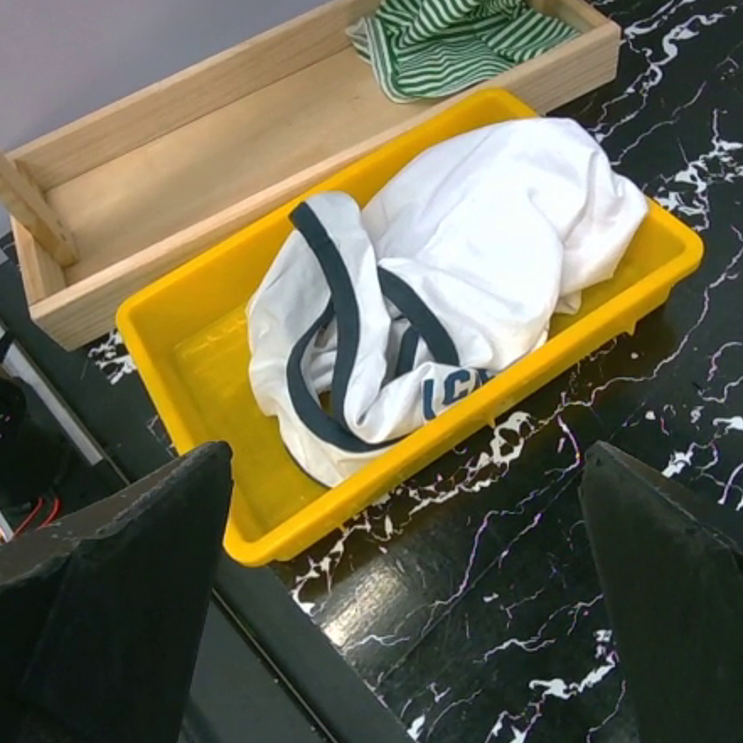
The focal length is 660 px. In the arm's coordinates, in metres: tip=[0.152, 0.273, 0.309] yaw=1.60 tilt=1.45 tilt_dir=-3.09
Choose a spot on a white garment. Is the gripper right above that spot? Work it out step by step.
White garment: at (391, 307)
Where the gripper would land: (503, 668)
Offset right in the image ~ -0.053 m
Offset up in the image ~ 0.220 m
Image right, in the arm's axes = (cos(yaw), sin(yaw)) = (cos(1.60), sin(1.60)) = (-0.029, 1.000)
Image up, in the arm's axes = (-sin(yaw), cos(yaw)) = (-1.000, -0.029)
Move = offset right * image right + offset up * image up = -0.053 * (-0.029, 1.000) + 0.220 * (-1.000, -0.029) = (-0.218, -0.059) m
Target = tip + move = (0.152, 0.273) + (-0.218, -0.059) = (-0.066, 0.214) m
Length of the move = sqrt((-0.218)**2 + (-0.059)**2) = 0.226 m
Lined up (within 0.02 m)? 0.226 >= 0.02, so no
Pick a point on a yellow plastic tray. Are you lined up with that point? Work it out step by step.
Yellow plastic tray: at (182, 327)
Where the gripper would land: (503, 668)
Offset right in the image ~ -0.238 m
Offset up in the image ~ 0.261 m
Image right, in the arm's axes = (cos(yaw), sin(yaw)) = (cos(1.60), sin(1.60)) = (-0.029, 1.000)
Image up, in the arm's axes = (-sin(yaw), cos(yaw)) = (-1.000, -0.029)
Move = offset right * image right + offset up * image up = -0.238 * (-0.029, 1.000) + 0.261 * (-1.000, -0.029) = (-0.254, -0.246) m
Target = tip + move = (0.152, 0.273) + (-0.254, -0.246) = (-0.102, 0.027) m
Length of the move = sqrt((-0.254)**2 + (-0.246)**2) = 0.354 m
Lined up (within 0.02 m)? 0.354 >= 0.02, so no
